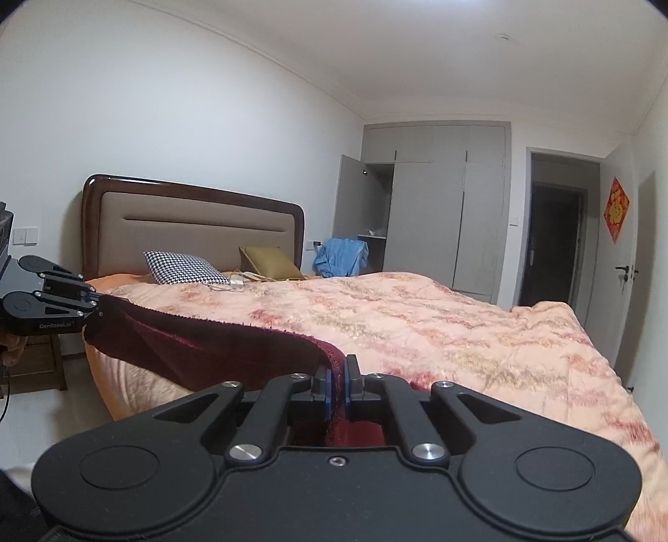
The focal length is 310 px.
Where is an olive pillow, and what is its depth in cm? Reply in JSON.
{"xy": [272, 257], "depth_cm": 223.4}
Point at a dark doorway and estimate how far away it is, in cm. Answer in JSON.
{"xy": [555, 242], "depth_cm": 364.7}
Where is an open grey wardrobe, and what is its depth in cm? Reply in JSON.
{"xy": [439, 200], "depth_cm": 307.6}
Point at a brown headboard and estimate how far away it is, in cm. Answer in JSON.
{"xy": [188, 234], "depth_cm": 181.7}
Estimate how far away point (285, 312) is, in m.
1.081
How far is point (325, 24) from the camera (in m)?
1.916
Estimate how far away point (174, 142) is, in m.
1.784
